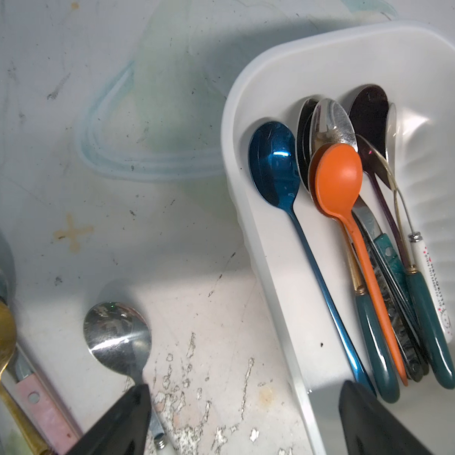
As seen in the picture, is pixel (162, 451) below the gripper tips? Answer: Yes
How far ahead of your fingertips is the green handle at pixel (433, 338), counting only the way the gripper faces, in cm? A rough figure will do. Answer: 7 cm
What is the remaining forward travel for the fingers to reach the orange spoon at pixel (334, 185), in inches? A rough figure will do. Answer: 4 in
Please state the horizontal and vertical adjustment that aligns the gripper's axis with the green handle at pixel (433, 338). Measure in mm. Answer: 135 mm right / 53 mm down
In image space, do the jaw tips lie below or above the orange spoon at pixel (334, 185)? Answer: Below
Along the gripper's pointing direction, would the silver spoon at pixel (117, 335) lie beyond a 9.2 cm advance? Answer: No
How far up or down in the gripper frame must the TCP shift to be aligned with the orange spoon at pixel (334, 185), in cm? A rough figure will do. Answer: 4 cm up
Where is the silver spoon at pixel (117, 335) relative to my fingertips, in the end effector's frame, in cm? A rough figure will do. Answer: 8 cm left / 3 cm down / 5 cm forward
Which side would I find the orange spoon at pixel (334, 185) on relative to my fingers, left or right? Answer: Right
